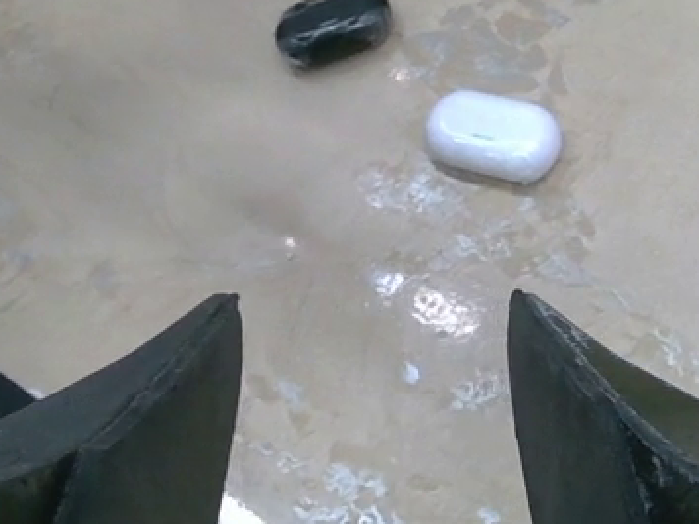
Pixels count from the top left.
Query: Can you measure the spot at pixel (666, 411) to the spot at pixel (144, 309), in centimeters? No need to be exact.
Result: 36
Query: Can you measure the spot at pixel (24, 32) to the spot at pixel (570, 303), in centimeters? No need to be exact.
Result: 40
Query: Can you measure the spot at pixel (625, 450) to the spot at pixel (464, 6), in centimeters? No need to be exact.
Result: 38
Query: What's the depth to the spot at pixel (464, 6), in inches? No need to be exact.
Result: 17
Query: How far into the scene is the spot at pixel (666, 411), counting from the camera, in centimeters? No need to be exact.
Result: 9
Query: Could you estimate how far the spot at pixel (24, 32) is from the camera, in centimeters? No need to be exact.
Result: 52
